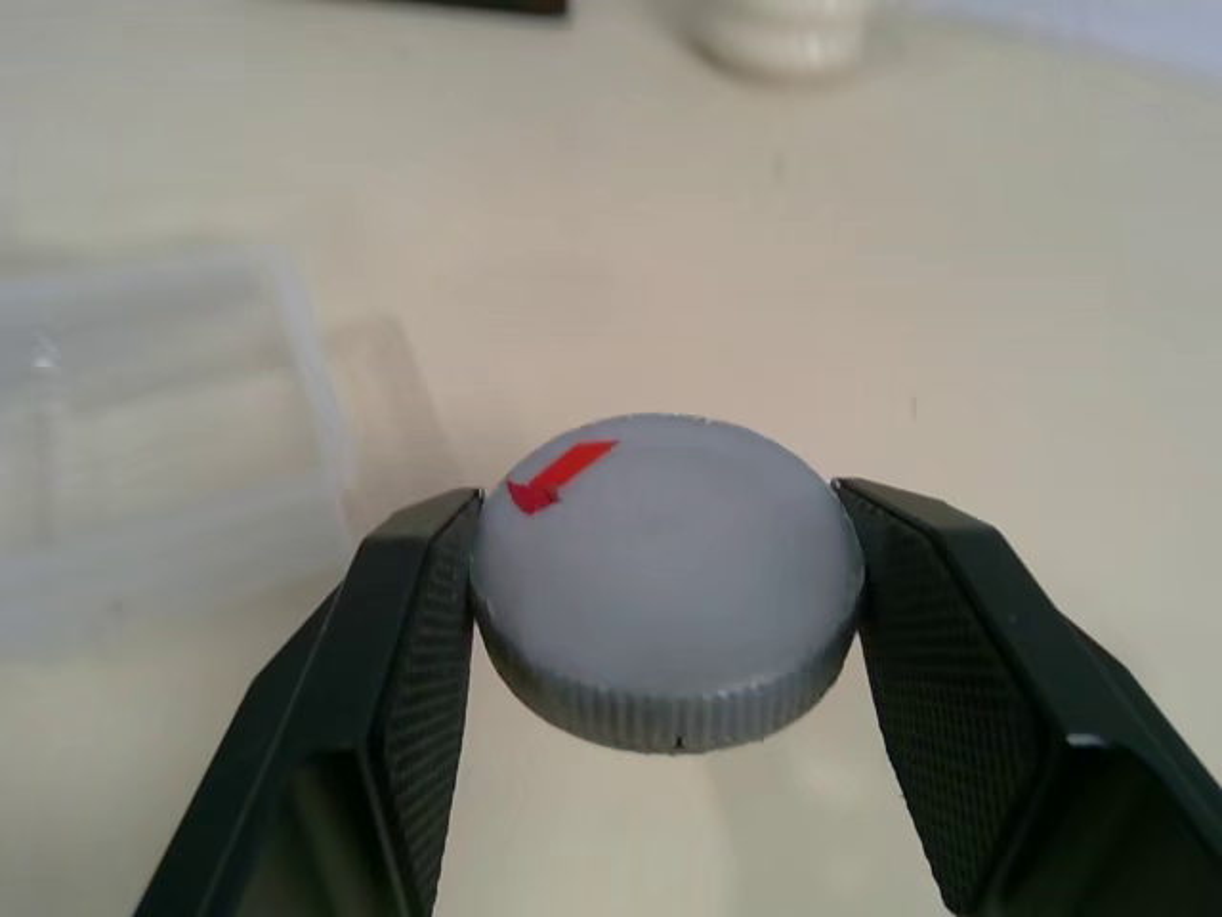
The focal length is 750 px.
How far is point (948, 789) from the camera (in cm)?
7.1
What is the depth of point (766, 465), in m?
0.10
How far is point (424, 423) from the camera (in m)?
0.24
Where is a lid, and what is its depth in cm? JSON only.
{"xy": [665, 572], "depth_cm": 8.6}
